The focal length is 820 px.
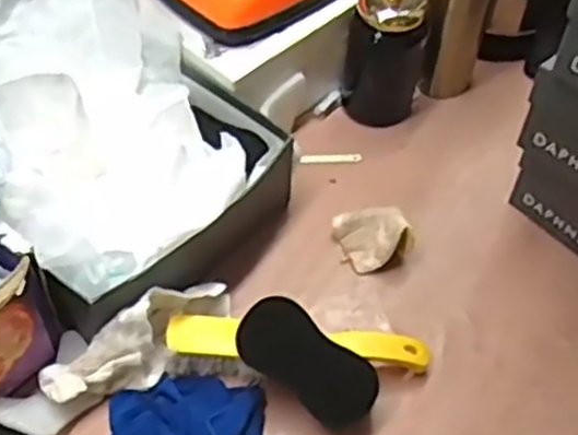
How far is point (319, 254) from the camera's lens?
0.800 m

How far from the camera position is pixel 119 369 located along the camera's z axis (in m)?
0.682

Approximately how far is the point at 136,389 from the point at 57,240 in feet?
0.480

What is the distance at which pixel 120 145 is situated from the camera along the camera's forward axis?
0.772 meters

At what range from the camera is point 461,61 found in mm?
929

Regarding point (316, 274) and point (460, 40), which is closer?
point (316, 274)

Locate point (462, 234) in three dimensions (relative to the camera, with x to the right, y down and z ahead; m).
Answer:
(0.169, 0.018, 0.824)

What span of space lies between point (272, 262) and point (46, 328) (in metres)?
0.228

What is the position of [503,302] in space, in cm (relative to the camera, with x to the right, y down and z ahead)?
(19.8, 7.9, 77.8)

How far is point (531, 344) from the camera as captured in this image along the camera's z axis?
75.6cm

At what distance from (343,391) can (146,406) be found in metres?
0.165

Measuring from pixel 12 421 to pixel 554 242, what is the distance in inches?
20.82

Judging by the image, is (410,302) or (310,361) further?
(410,302)

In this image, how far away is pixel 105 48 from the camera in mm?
837

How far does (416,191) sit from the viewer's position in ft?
2.863

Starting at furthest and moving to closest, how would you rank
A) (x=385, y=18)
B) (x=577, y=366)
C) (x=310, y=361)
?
(x=385, y=18)
(x=577, y=366)
(x=310, y=361)

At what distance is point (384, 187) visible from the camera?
86.8cm

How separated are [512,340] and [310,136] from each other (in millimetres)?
308

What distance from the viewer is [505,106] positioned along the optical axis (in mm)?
918

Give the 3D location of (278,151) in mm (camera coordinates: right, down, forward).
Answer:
(-11, -61, 774)

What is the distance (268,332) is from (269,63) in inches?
11.78

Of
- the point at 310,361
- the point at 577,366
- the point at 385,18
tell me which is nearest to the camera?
the point at 310,361

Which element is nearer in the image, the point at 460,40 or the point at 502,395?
the point at 502,395
